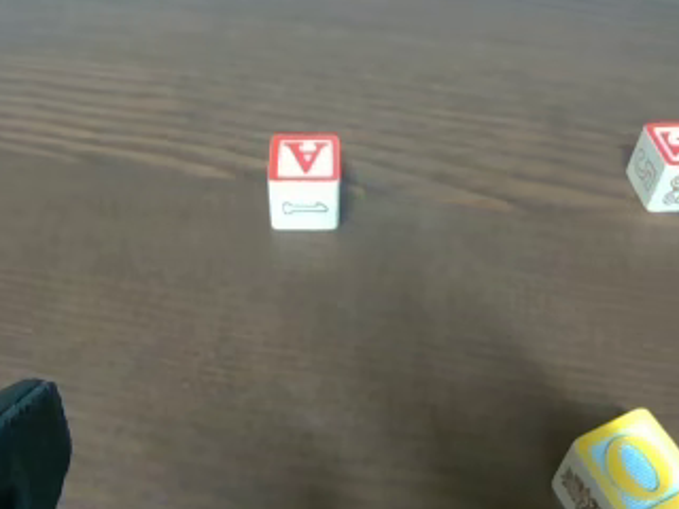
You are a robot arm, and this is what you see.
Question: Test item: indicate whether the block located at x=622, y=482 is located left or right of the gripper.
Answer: right

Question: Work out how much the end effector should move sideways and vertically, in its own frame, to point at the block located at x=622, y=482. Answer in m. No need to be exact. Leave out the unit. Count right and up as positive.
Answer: (0.07, -0.10)

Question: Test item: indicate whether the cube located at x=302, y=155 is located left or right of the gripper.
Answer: left

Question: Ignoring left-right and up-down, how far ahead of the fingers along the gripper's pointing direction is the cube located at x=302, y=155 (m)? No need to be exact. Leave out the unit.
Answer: 0.20

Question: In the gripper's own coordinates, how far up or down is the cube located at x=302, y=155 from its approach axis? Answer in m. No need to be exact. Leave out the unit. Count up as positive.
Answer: -0.05

